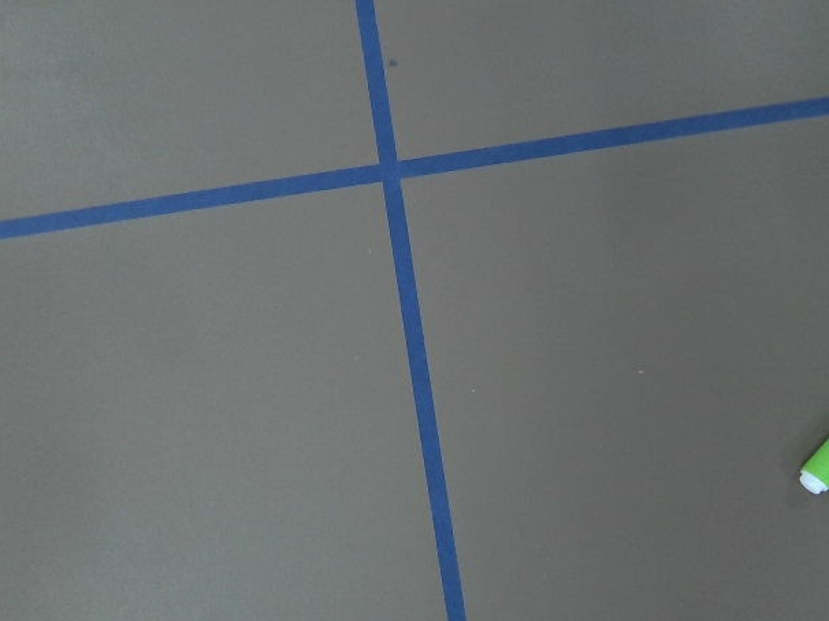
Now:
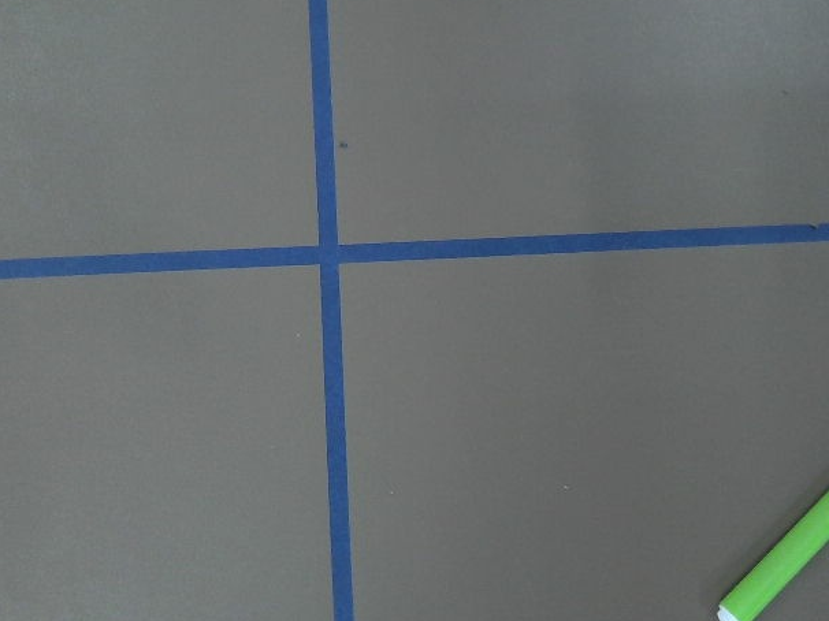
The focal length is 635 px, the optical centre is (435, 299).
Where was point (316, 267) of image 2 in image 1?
[380, 185]
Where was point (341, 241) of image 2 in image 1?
[400, 157]
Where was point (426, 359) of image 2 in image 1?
[493, 261]
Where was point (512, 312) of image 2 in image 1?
[572, 208]
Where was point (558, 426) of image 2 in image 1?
[628, 313]
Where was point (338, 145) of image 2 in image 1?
[388, 64]
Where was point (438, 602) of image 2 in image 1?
[527, 489]
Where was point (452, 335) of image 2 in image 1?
[516, 237]
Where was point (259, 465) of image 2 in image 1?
[346, 376]
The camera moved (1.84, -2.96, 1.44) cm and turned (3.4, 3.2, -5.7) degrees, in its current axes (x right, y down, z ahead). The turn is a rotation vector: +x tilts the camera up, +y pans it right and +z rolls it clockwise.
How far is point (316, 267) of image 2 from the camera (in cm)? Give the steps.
In image 1: (380, 185)
Lens distortion: small
Without the rotation = (380, 185) rotated by (-3.4, -3.2, 5.7) degrees = (355, 216)
Parallax in y = 216 − 267 = -51 px
Pixels from centre = 216 − 299 = -83 px
Depth = (focal length × move down − pixels from centre × move ahead) / parallax = (635 × (-2.96) − (-83) × 1.44) / (-51) = (-1879.6 − (-119.52)) / (-51) = -1760.08 / (-51) = 34.5 cm
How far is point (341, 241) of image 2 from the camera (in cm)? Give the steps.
In image 1: (400, 157)
Lens distortion: small
Without the rotation = (400, 157) rotated by (-3.4, -3.2, 5.7) degrees = (377, 191)
Parallax in y = 191 − 241 = -50 px
Pixels from centre = 191 − 299 = -108 px
Depth = (focal length × move down − pixels from centre × move ahead) / parallax = (635 × (-2.96) − (-108) × 1.44) / (-50) = (-1879.6 − (-155.52)) / (-50) = -1724.08 / (-50) = 34.5 cm
